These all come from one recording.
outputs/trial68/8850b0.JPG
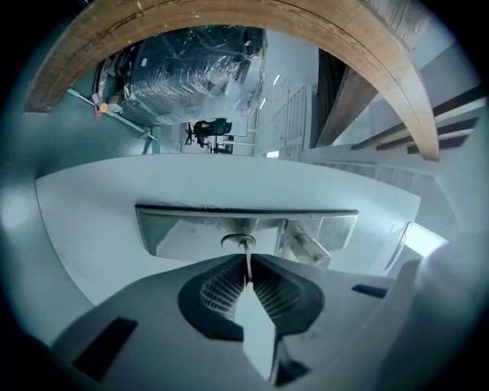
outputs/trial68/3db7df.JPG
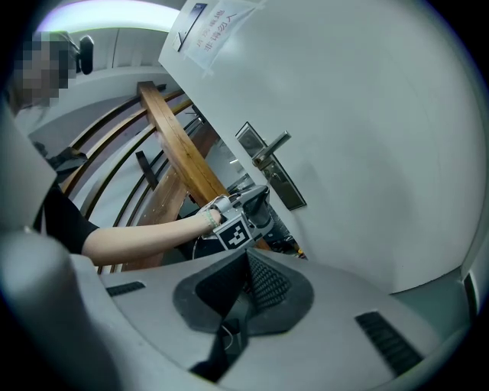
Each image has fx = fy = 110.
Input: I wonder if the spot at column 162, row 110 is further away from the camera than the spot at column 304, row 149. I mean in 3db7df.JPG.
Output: yes
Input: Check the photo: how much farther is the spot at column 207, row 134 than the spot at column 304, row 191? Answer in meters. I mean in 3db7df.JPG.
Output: 0.684 meters
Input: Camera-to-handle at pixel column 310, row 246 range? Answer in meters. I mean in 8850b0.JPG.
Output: 0.117 meters
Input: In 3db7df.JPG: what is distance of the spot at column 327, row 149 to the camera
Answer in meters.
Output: 0.258 meters
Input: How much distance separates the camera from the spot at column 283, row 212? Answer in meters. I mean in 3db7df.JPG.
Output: 0.442 meters
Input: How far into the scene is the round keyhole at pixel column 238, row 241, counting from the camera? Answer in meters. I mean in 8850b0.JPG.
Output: 0.129 meters
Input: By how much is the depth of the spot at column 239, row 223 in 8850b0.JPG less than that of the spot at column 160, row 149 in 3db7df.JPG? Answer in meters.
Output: 1.777 meters
